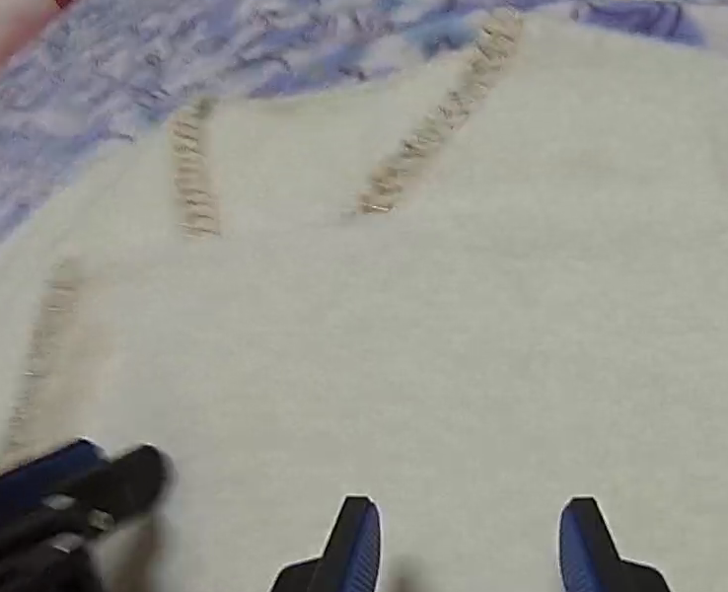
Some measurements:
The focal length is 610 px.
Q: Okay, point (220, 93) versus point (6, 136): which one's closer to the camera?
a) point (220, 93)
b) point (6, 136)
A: a)
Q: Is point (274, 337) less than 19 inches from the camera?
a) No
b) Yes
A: b)
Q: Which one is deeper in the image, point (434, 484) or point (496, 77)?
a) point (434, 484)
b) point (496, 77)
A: b)
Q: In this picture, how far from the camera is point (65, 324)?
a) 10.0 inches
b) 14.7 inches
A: a)
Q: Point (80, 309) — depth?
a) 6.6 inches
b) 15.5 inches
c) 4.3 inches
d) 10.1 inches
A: d)
